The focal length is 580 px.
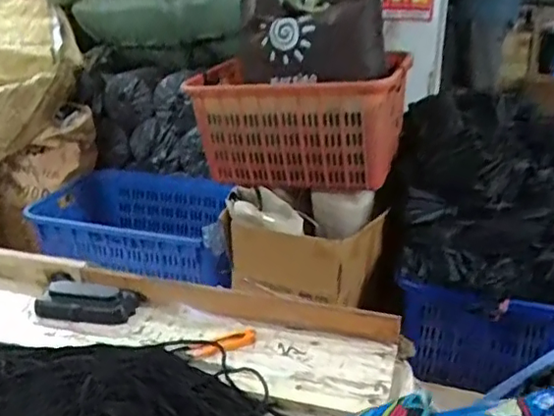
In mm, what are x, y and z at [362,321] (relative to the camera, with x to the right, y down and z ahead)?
(88, 116, 599)

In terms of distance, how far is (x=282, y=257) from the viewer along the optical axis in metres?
1.45

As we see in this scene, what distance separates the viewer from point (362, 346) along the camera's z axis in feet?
1.96

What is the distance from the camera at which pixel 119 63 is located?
205.5cm

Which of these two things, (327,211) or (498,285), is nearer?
(498,285)

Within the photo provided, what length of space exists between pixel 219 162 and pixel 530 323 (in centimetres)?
88.0

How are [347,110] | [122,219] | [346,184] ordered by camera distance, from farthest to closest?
[122,219] > [346,184] > [347,110]

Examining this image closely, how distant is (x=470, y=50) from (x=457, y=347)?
795 millimetres

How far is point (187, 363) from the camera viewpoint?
1.875 ft

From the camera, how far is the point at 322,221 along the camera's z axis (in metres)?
1.67

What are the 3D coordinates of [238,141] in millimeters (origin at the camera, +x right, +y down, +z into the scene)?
(-101, -173, 1525)

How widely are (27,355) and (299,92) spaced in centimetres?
95.1

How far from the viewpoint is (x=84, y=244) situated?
1.69 meters

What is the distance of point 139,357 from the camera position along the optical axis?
0.56 meters

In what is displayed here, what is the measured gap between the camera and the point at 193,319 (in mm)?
638

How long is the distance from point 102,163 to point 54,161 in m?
0.25

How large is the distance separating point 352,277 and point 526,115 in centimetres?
107.9

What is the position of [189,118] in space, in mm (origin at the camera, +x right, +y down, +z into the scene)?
(-283, -289, 1877)

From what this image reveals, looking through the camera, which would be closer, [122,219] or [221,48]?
[221,48]

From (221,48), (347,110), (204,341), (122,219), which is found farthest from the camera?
(122,219)

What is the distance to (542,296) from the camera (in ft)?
4.96

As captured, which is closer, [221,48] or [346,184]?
[346,184]

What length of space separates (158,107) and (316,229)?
30.02 inches
